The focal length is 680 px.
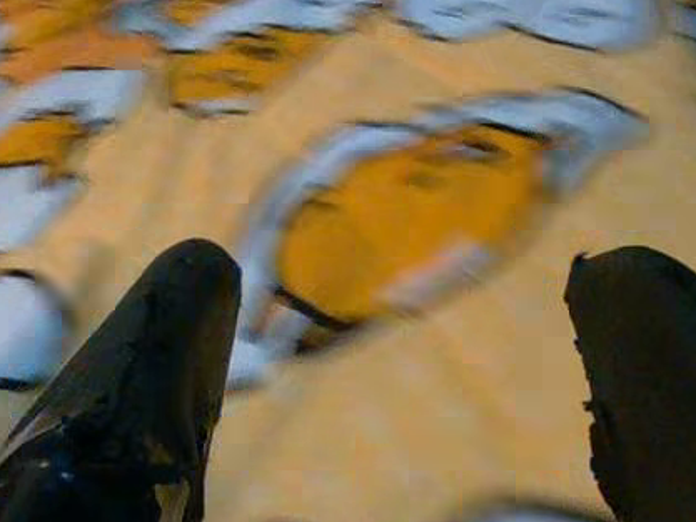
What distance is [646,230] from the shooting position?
0.29 meters

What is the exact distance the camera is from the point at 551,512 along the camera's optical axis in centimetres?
22.0

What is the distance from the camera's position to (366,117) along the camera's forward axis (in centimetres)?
39.0

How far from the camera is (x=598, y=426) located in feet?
0.31

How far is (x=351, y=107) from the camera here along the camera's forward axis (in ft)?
1.32

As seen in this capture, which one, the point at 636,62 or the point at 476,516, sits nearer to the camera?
the point at 476,516

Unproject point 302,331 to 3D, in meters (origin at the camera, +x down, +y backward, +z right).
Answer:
(0.030, -0.292, -0.019)

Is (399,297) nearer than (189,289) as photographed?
No

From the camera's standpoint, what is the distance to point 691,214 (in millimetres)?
292

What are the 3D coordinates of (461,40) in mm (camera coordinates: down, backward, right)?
(-143, -429, 74)

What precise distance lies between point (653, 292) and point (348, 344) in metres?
0.20

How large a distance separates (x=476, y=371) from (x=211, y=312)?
0.18 metres

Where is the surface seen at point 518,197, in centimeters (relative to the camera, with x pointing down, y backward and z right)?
(-3.0, -31.3, 7.9)

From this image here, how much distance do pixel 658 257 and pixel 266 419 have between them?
7.98 inches

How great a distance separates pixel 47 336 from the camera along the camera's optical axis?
0.31 meters

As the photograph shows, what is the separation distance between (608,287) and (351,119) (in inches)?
12.31

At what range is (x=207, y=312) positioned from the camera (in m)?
0.09

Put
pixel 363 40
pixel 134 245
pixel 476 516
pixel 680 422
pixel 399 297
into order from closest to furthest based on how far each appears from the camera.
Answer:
pixel 680 422, pixel 476 516, pixel 399 297, pixel 134 245, pixel 363 40

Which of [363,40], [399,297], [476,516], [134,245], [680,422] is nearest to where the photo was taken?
[680,422]

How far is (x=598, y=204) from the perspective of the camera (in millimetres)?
300

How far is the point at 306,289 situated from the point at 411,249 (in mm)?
51

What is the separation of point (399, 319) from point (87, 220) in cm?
20.3

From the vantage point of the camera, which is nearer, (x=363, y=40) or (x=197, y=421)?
(x=197, y=421)
